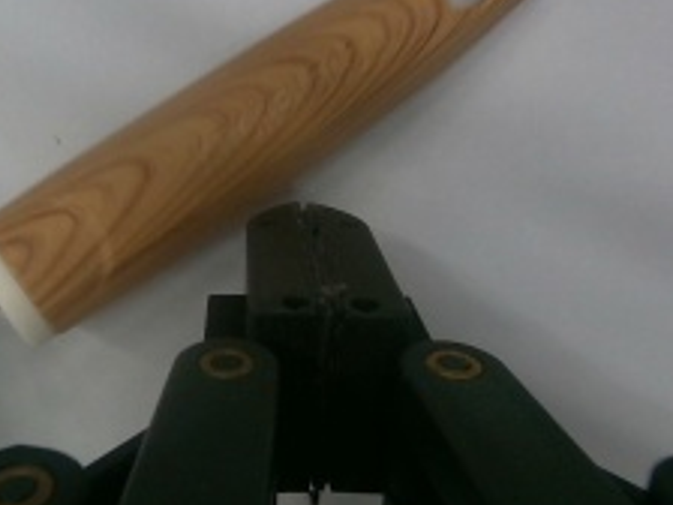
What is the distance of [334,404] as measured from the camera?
8.0 centimetres

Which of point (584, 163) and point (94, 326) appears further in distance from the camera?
point (584, 163)

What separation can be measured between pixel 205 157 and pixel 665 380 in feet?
0.321

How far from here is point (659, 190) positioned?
143mm

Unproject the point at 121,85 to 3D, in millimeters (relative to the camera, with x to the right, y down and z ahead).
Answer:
(-44, -34, 128)

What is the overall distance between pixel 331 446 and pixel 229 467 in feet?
0.082

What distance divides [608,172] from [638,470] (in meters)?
0.058

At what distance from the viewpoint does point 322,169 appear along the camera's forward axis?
0.133 m

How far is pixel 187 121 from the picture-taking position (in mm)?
103

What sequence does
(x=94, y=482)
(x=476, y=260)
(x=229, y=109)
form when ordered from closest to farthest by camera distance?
(x=94, y=482)
(x=229, y=109)
(x=476, y=260)

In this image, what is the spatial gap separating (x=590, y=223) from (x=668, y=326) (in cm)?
2.4

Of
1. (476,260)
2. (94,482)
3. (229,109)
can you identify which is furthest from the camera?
(476,260)

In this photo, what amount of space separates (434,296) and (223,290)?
4.1cm

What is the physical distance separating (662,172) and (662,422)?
49 millimetres

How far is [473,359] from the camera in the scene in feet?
0.257

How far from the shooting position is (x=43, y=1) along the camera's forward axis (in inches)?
5.07

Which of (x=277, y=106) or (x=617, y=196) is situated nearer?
(x=277, y=106)

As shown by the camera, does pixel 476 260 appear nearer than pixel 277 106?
No

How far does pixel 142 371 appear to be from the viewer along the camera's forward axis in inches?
4.75

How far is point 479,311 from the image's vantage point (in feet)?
0.433

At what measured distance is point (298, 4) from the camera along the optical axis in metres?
0.138

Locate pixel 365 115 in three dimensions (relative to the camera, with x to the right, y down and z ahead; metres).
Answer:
(0.005, -0.024, 0.116)

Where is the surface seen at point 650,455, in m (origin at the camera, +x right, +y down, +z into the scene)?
(0.058, 0.038, 0.134)
